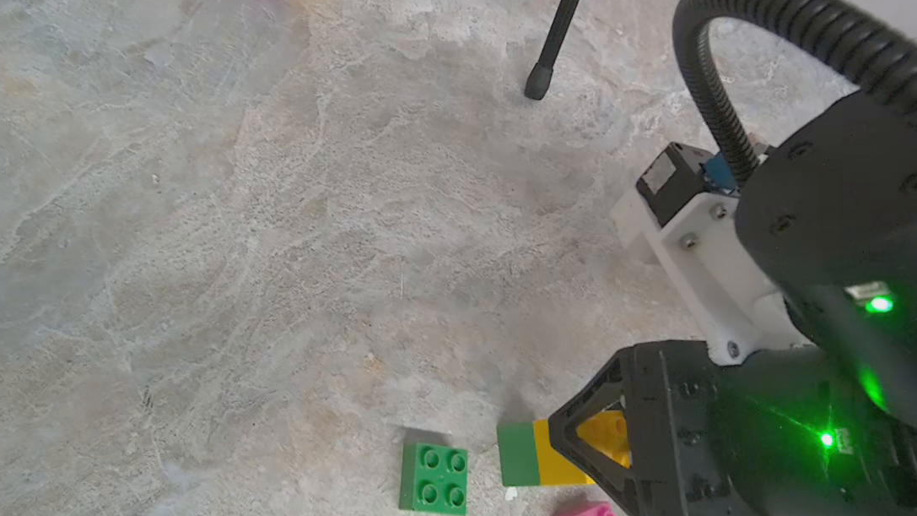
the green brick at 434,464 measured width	3.5cm
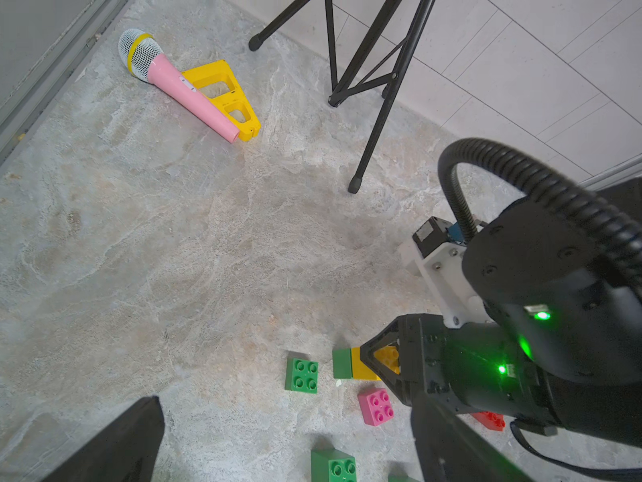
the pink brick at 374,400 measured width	3.8cm
